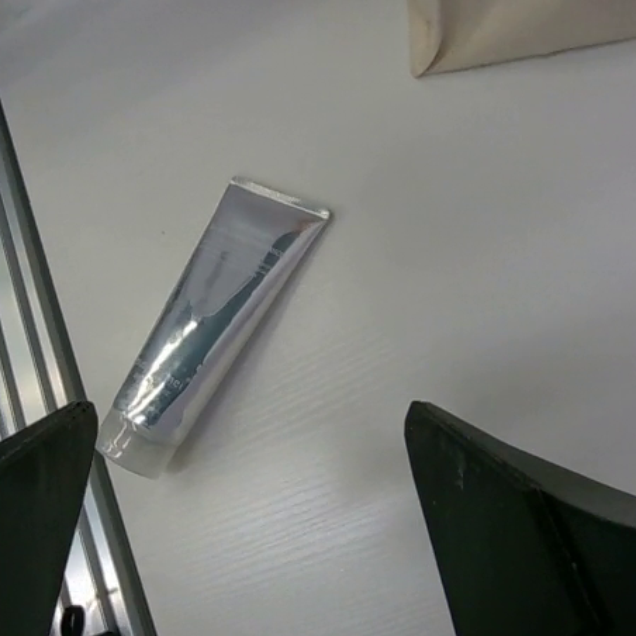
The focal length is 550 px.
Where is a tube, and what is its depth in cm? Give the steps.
Position in the image: (259, 232)
Opposite edges: (110, 458), (283, 194)
Size in pixels = √((283 - 110)² + (458 - 194)²) = 316 px
Actual size ≈ 19.8 cm
Distance from the camera = focal length × actual size / size in pixels = 550 × 19.8 / 316 = 34.5 cm
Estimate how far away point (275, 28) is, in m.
0.386
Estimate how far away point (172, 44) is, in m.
0.414
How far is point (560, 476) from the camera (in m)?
0.092
